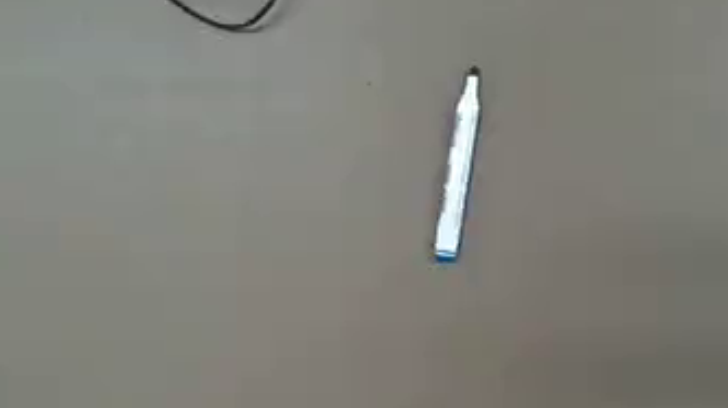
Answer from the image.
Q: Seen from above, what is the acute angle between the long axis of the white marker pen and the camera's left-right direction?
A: 81°
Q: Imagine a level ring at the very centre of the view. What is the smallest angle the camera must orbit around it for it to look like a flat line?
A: 83°
